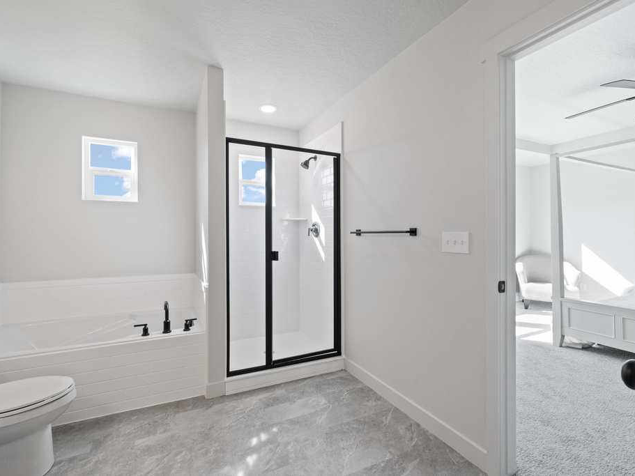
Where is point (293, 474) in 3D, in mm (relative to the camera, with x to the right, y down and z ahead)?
(-123, 1212, 1659)

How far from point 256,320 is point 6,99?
9.43 ft

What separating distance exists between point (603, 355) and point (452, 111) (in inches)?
124

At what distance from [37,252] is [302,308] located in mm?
2448

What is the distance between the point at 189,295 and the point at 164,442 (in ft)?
5.71

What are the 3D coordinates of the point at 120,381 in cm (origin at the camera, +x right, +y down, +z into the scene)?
(-138, 101, 224)

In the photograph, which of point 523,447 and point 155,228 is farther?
point 155,228

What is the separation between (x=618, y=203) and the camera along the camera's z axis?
4481mm

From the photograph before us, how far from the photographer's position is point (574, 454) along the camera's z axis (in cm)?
182

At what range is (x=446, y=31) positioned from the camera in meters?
1.94

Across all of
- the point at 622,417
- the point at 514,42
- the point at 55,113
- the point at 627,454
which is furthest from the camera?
the point at 55,113

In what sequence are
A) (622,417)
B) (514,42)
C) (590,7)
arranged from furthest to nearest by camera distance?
(622,417) → (514,42) → (590,7)

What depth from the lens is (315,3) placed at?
183cm

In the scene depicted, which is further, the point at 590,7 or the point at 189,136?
the point at 189,136

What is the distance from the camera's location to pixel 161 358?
93.4 inches

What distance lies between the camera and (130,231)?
3212mm

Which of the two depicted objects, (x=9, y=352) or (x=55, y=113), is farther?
(x=55, y=113)

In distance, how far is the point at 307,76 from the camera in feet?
8.60

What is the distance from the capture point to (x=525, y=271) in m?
5.72

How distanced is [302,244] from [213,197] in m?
1.00

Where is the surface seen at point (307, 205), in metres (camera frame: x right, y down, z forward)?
(-0.10, -0.32, 3.13)

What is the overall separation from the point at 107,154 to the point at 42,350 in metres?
1.91

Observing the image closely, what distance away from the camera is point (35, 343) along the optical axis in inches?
102
